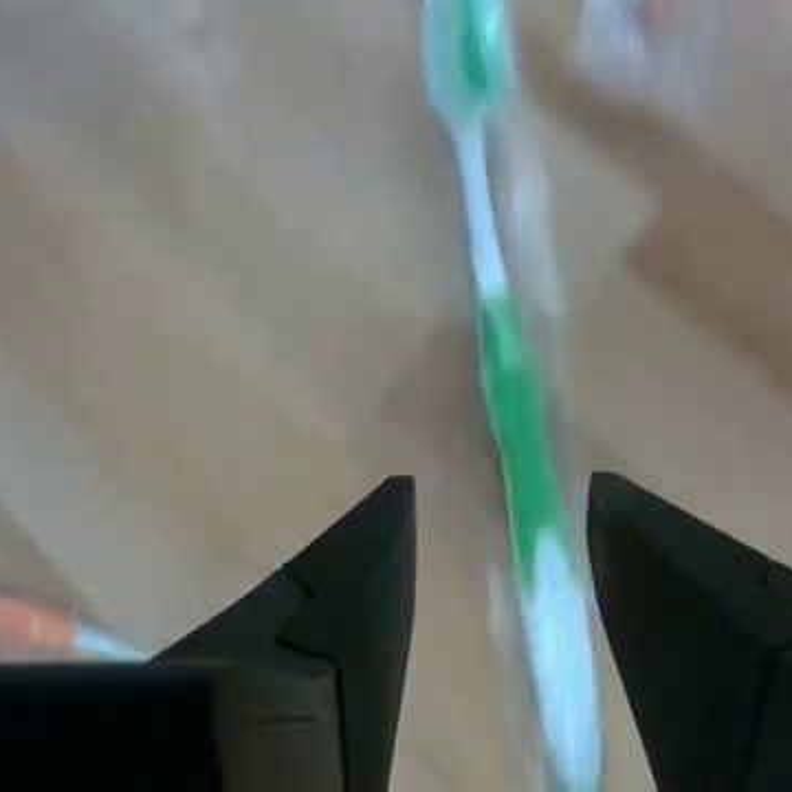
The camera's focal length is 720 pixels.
the green-bristled toothbrush located at [467, 40] offset from fingertips along pointing direction = 6 centimetres
jaw alignment to the green-bristled toothbrush located at [467, 40] = Left 1 centimetre, then up 7 centimetres
